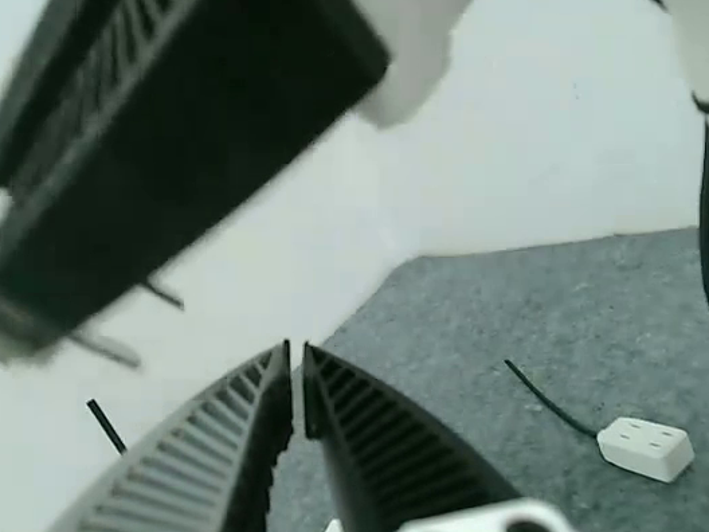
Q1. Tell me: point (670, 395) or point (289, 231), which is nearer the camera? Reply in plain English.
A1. Pretty sure it's point (670, 395).

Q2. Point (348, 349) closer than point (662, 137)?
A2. no

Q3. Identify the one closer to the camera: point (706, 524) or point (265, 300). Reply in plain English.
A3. Point (706, 524) is the nearer one.

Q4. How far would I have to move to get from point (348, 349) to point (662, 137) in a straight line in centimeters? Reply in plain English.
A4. Straight line: 40.7 cm.

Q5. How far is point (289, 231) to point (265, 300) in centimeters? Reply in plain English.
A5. Approximately 9.3 cm.

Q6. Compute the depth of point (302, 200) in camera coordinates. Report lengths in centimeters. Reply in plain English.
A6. 76.4 cm.

